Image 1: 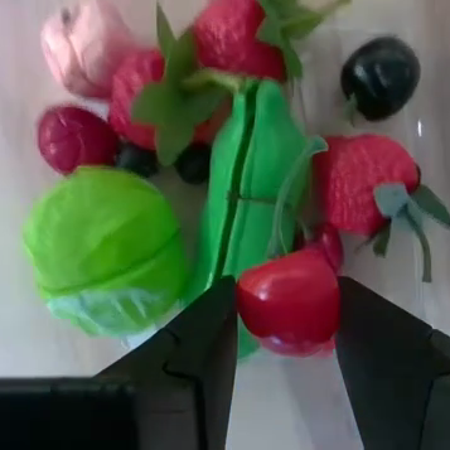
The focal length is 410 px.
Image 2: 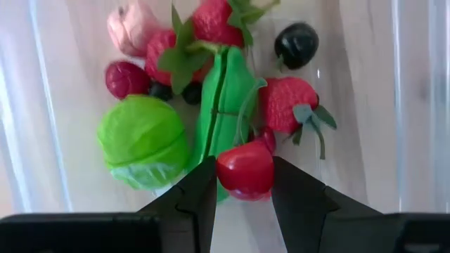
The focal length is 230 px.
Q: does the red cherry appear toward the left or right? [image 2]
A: Left
